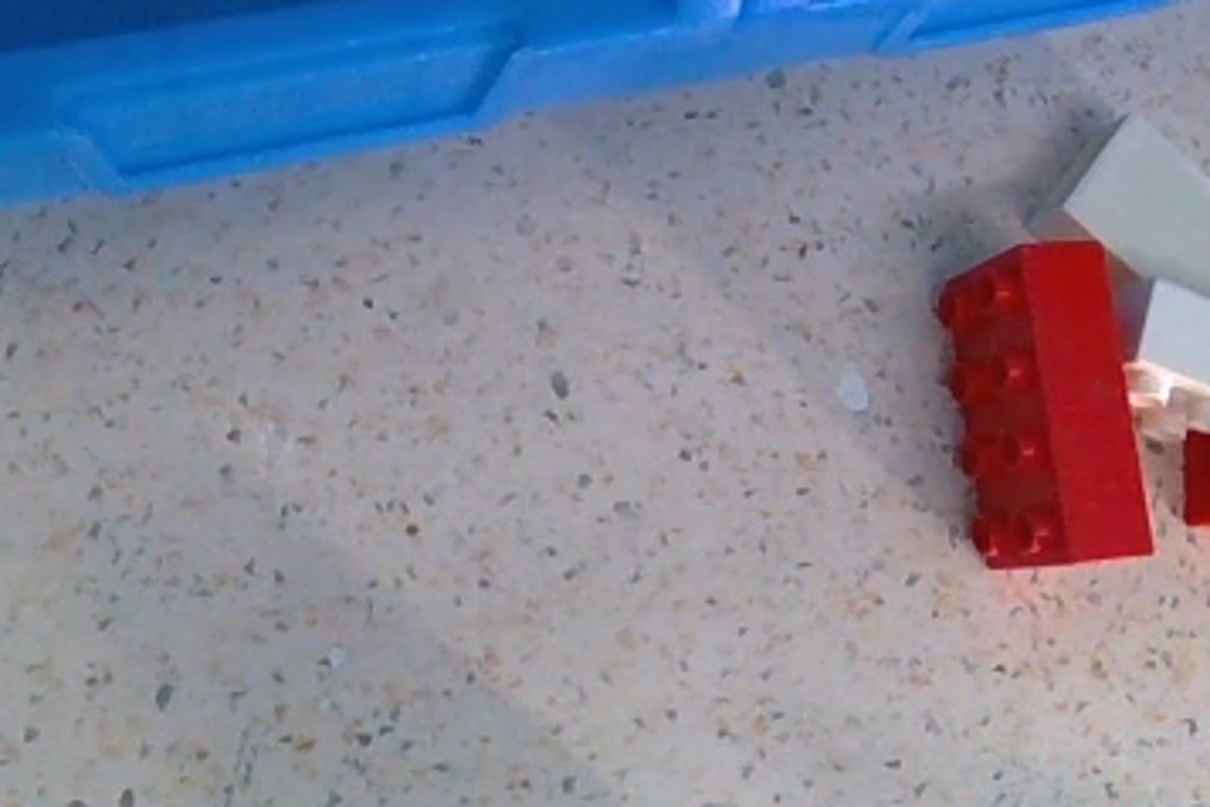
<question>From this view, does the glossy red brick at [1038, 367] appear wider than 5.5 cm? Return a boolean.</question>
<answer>False</answer>
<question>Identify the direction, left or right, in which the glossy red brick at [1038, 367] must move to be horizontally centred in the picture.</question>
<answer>left</answer>
